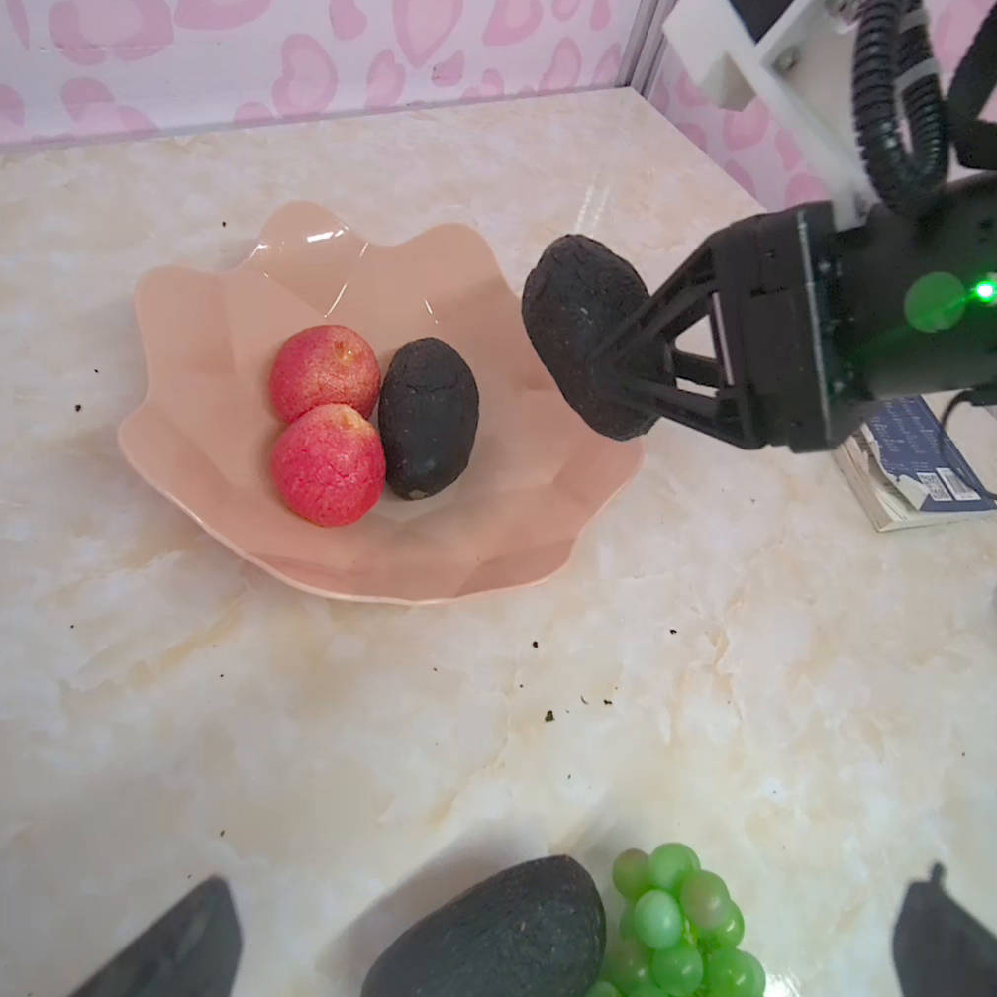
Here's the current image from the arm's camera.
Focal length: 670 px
### Where does the fruit bowl @ <482, 537> sit, left or right, with respect to the gripper?
left

### Tell me the distance between the camera and the fruit bowl @ <482, 537>. Answer in m. Just the number.
0.355

